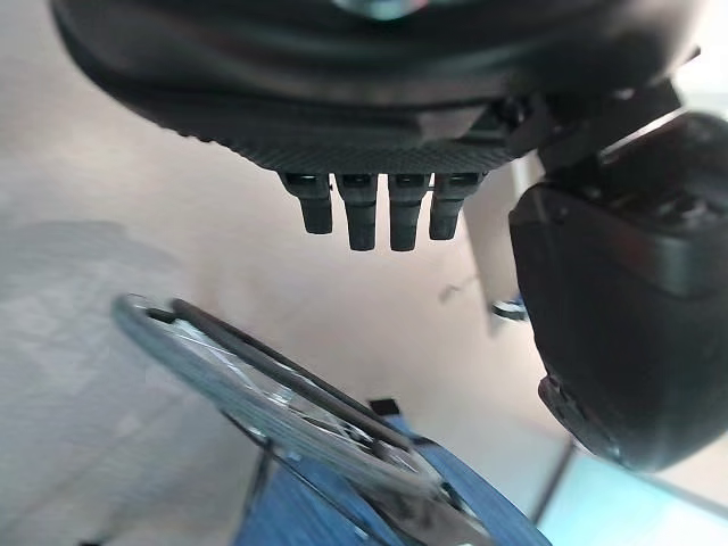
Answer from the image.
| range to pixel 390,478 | 33.0 centimeters |
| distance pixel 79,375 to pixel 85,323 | 8.5 centimeters |
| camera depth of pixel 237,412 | 29.3 centimeters |
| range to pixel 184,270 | 60.4 centimeters |
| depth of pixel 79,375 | 53.6 centimeters |
